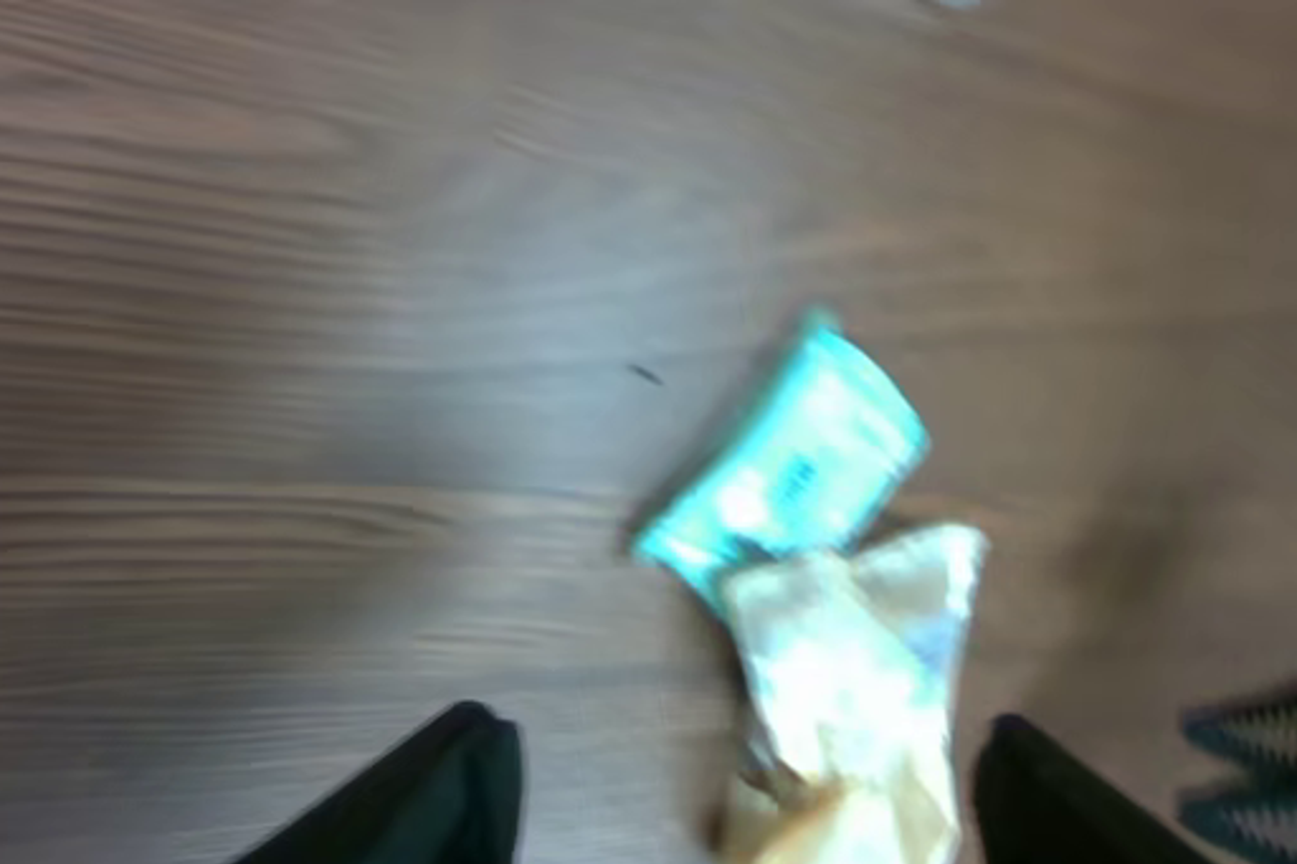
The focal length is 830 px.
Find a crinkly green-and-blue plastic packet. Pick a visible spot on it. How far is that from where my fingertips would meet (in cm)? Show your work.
Where the fingertips would meet: pixel (731, 748), depth ≈ 9.5 cm
Crinkly green-and-blue plastic packet: pixel (824, 447), depth ≈ 33.2 cm
Forward = object depth − fingertip depth = 33.2 − 9.5 = 23.7 cm
Right of the fingertips ≈ 3.5 cm
Down from the fingertips ≈ -3.8 cm
Straight-line distance = √(forward² + right² + down²) = √(23.7² + 3.5² + (-3.8)²) = 24.3 cm
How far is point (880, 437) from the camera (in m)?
0.344
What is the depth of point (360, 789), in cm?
7.1
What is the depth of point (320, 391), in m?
0.280
